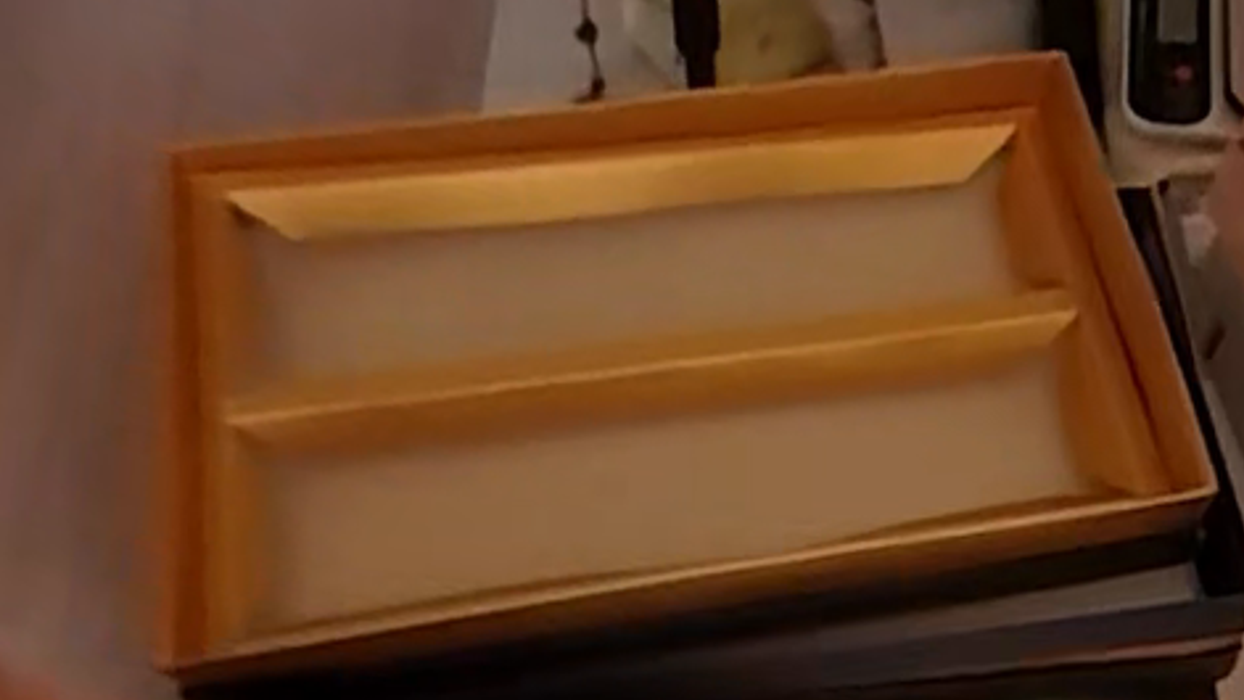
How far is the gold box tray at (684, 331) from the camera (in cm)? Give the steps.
Edges: (168, 417), (1160, 311)
Actual span ~ 41.1 cm
Span in the image = sqrt((1160 - 168)**2 + (417 - 311)**2) = 998 px
Focal length ~ 1530 px
Depth = focal length * actual span / span in the image = 1530 * 41.1 / 998 = 63.0 cm
